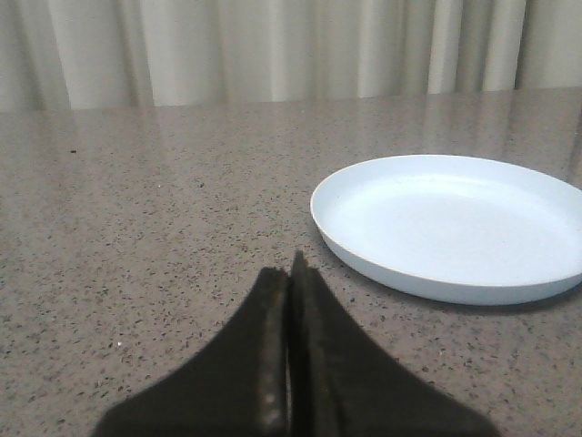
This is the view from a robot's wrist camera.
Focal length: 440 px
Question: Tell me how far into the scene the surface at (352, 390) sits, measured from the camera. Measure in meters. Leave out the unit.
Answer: 0.066

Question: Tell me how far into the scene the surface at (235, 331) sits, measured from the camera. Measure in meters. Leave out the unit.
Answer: 0.084

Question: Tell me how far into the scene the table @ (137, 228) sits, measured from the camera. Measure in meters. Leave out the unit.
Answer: 0.325

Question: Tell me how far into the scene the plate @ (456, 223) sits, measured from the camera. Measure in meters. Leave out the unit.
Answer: 0.313

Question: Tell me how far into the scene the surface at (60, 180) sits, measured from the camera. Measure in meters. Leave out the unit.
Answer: 0.418

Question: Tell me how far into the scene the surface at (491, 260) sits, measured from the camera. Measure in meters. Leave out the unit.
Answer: 0.269

